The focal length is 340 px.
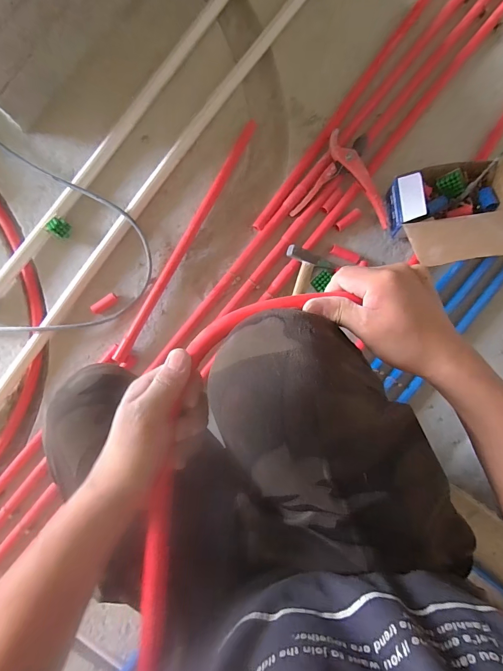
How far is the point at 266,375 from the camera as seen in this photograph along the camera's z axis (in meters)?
0.24

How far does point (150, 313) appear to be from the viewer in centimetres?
67.2

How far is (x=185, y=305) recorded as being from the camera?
0.69 meters

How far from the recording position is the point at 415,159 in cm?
73.6

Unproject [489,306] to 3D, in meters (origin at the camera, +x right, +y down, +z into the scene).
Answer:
(0.511, -0.063, 0.726)

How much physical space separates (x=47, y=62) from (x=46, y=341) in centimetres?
50.3

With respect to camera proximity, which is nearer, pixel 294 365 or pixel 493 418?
pixel 294 365

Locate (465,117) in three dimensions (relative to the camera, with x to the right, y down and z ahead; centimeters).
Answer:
(45.0, -45.7, 70.9)

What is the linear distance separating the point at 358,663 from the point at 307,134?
78.7cm

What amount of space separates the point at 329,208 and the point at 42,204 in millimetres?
574

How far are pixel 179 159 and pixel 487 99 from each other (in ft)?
2.15

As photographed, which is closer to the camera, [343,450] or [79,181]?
[343,450]

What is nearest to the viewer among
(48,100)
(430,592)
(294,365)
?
(294,365)

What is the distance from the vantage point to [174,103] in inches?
26.85

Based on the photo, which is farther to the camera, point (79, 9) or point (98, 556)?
point (79, 9)

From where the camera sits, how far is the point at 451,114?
2.337 ft

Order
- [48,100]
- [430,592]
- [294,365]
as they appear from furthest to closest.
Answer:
[48,100] → [430,592] → [294,365]

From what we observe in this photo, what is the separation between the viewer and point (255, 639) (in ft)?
0.82

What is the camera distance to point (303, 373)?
243mm

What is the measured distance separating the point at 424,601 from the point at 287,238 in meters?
0.58

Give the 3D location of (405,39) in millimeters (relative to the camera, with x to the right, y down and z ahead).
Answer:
(316, -610, 697)

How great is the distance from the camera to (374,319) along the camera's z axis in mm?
287

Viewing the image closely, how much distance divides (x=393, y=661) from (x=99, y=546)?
23.2cm
